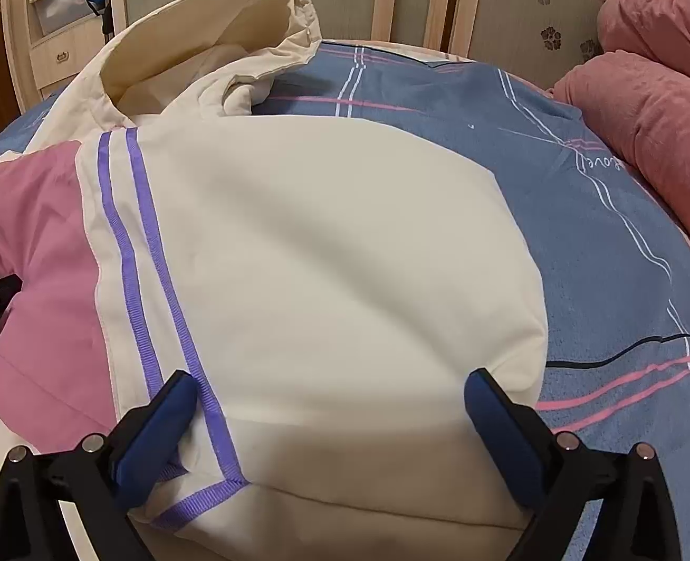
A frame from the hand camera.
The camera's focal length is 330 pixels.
Verify: the point at <128, 56> has smaller depth from the camera than the point at <526, 357>. (Y/N) Answer: N
Check the photo: how much farther is the point at <518, 135> than the point at <494, 324> (cm)? Digits only. Answer: 21.0
Verify: the point at <391, 6> has smaller depth from the camera than the point at <62, 369>. (Y/N) Answer: N
Estimate the real-world distance between the point at <391, 6> and the point at <128, 56>. Measure in cm. Digits only. Answer: 71.4
Depth estimate for the point at <278, 360>, please. Measure in cm. Digits only. Answer: 10.6
